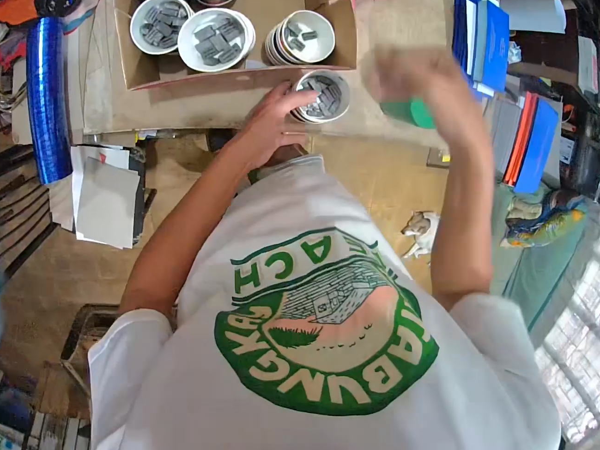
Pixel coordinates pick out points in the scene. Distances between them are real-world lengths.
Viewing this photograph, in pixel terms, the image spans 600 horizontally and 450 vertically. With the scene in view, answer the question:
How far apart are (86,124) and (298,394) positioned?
23.01 inches

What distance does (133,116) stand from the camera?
1.455 feet

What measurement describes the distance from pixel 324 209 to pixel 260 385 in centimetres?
20.8

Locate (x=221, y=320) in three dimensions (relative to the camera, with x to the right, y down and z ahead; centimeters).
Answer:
(-7.2, 9.0, 24.9)

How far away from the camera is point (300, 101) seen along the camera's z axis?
35.3 centimetres

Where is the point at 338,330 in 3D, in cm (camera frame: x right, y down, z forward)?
(3.6, 9.3, 23.9)

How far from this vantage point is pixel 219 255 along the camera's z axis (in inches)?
12.85

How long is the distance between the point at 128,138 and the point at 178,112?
35.0 centimetres

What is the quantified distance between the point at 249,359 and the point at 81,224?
3.141 feet

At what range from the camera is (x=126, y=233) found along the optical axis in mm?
890

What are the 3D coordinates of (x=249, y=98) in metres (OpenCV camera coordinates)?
(-0.093, -0.246, 0.506)

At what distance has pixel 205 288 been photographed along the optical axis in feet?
1.000

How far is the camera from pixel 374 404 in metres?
0.174

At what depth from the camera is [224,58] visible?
0.309 metres

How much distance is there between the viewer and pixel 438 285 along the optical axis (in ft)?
1.242

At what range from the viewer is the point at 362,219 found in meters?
0.335
